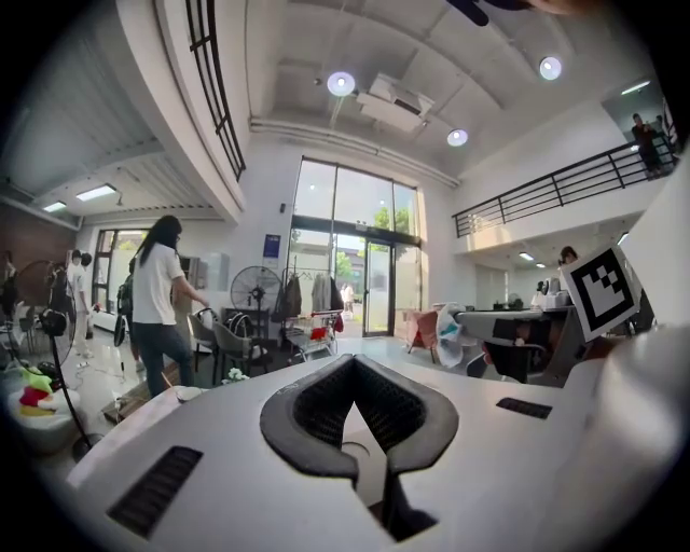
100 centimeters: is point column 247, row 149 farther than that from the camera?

Yes

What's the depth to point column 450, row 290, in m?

I'd say 4.220 meters.

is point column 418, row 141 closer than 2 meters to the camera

No

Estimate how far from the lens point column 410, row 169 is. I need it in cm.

I'd estimate 402.3 centimeters.

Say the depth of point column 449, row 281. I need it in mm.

Approximately 4221 millimeters.

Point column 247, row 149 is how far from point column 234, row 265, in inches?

About 107.8 inches apart.

